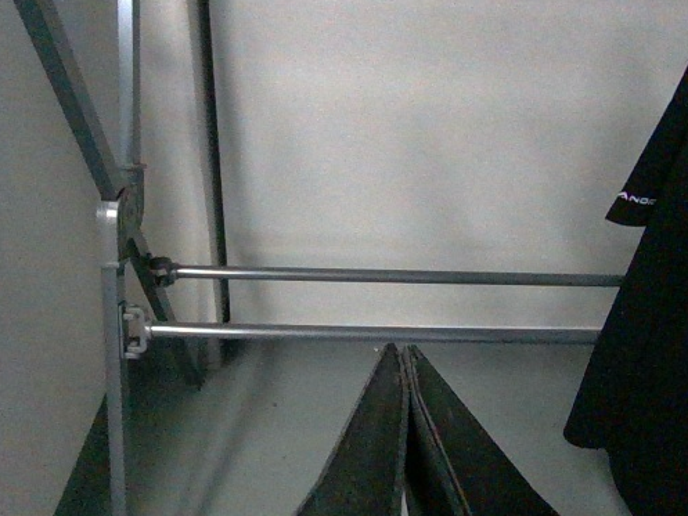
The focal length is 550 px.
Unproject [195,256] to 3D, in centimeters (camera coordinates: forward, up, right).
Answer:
(145.6, 0.4, -39.0)

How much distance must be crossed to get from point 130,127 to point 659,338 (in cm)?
86.5

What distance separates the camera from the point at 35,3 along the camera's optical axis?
55.0 centimetres

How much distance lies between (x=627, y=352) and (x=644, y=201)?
22.3 cm

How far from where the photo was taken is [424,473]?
0.079 m

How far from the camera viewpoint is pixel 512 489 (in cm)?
6.7

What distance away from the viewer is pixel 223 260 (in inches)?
60.92

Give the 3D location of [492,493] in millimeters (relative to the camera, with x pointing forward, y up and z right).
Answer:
(66, -28, 18)

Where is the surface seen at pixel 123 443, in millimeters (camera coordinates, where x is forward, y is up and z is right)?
(907, -307, -365)

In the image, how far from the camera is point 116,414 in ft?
2.954

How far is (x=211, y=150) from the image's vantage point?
1355 millimetres

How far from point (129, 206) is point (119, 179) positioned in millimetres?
53

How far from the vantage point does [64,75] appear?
62.4cm

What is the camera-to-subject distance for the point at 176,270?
3.375 feet

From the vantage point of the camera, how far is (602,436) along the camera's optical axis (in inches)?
35.38
